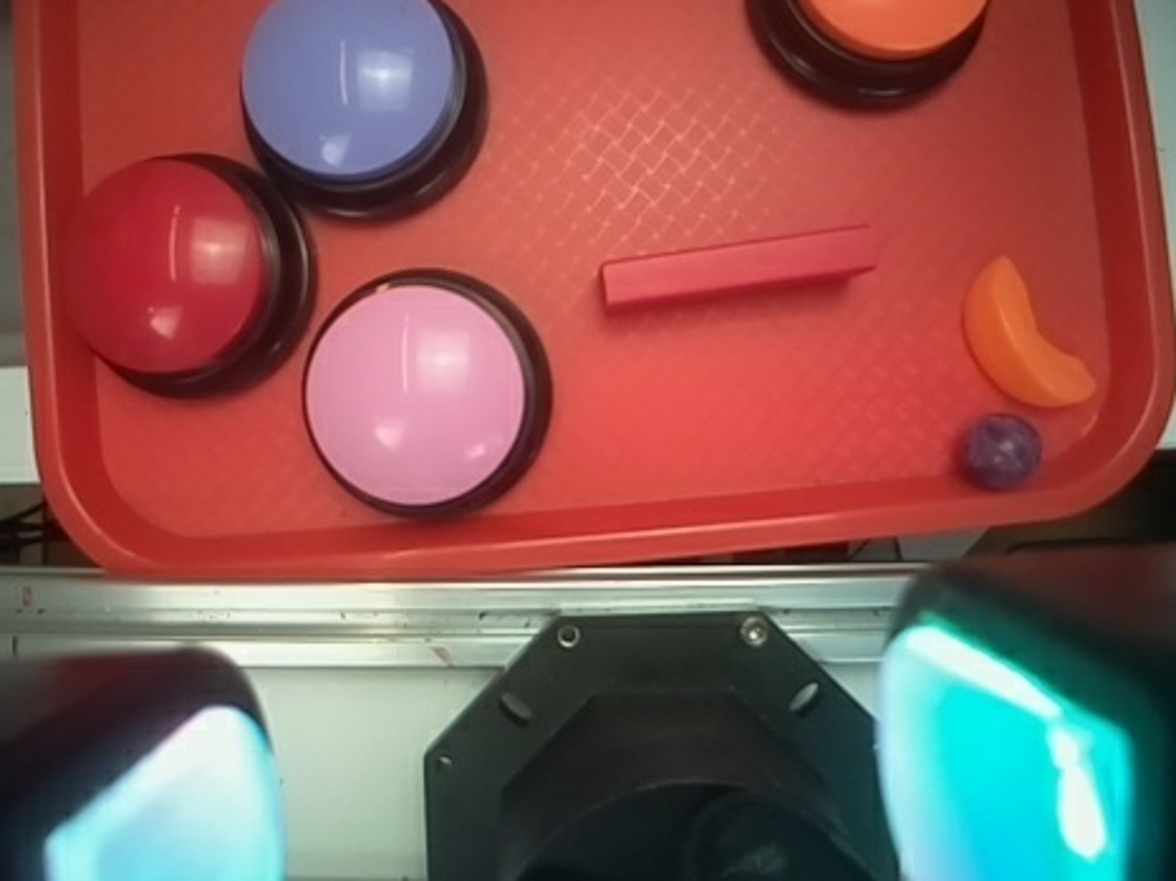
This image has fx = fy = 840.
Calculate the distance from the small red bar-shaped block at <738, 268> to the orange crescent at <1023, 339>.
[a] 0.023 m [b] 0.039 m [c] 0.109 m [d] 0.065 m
c
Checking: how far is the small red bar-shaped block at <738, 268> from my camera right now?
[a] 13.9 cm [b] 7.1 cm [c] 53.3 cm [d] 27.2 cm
d
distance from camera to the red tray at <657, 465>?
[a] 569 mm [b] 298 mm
b
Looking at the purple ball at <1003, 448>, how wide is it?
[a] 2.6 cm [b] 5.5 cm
a
